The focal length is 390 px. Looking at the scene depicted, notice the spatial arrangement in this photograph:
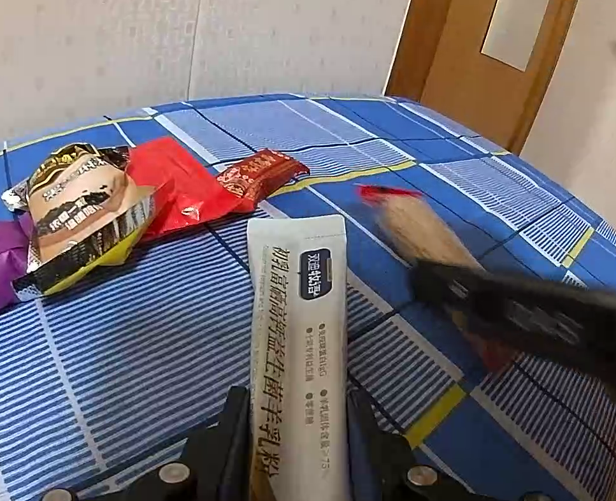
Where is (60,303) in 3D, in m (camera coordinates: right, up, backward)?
(-0.114, -0.022, -0.153)

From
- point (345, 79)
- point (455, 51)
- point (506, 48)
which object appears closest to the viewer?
point (345, 79)

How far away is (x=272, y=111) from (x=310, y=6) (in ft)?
0.60

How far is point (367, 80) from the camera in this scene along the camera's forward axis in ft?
2.01

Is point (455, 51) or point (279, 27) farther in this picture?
point (455, 51)

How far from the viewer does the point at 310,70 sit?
52.5cm

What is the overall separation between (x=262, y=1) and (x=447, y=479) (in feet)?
1.64

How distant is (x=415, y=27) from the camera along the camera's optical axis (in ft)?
2.00

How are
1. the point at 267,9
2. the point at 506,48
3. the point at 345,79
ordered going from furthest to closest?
the point at 506,48 > the point at 345,79 > the point at 267,9

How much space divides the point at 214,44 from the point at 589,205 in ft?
4.82

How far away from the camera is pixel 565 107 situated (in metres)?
1.21

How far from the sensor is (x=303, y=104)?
0.46 metres

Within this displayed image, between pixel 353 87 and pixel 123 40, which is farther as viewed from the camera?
pixel 353 87

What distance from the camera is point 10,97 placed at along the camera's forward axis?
0.908 feet

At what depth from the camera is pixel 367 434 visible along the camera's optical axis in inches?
3.48

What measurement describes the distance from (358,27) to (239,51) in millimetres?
212

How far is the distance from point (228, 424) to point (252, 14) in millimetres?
466

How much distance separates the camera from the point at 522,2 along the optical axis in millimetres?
798

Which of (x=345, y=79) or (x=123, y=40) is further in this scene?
(x=345, y=79)

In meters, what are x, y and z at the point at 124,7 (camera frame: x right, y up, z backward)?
(-0.179, 0.252, -0.309)

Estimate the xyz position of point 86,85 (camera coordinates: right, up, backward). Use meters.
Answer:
(-0.223, 0.176, -0.331)

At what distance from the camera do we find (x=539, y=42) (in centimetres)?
99.8

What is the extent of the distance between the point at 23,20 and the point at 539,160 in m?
1.62
